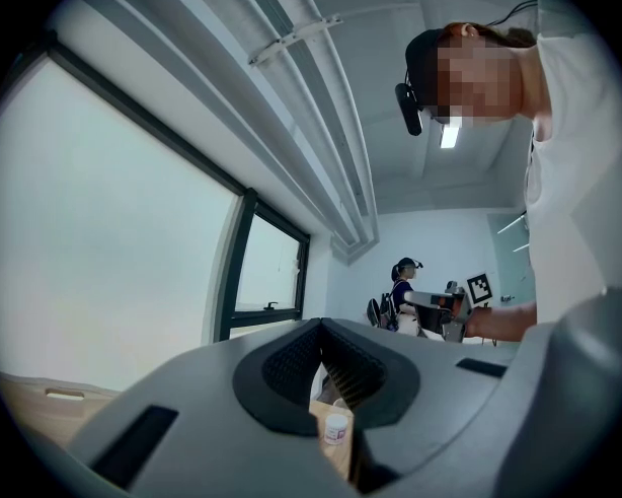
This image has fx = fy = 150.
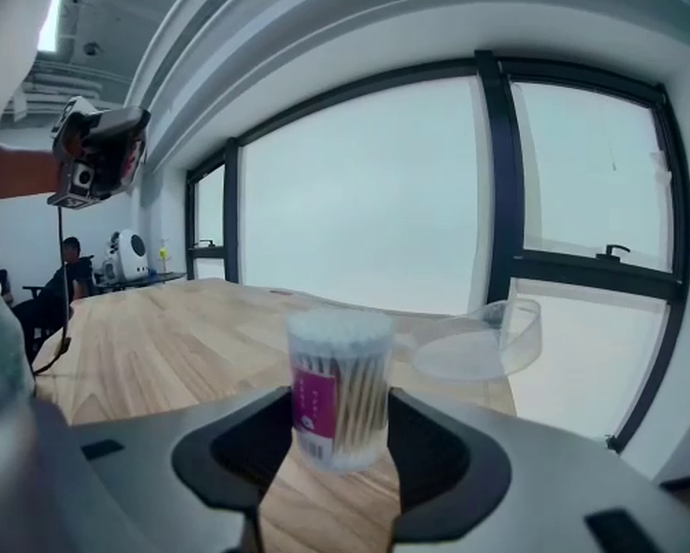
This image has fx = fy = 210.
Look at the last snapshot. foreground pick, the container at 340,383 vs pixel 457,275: the container at 340,383
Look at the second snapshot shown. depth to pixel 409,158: 33.0 inches
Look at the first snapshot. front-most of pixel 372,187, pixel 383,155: pixel 372,187
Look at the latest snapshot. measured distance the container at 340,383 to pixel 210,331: 16.7 inches
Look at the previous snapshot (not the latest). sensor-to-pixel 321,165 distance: 41.5 inches
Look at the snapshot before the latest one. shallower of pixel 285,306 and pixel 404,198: pixel 285,306
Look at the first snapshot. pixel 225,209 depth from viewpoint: 37.4 inches
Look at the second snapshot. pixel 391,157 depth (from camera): 34.6 inches
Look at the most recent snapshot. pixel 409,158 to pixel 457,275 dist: 21.7 inches
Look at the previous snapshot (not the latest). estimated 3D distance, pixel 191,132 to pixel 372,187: 51.5 inches
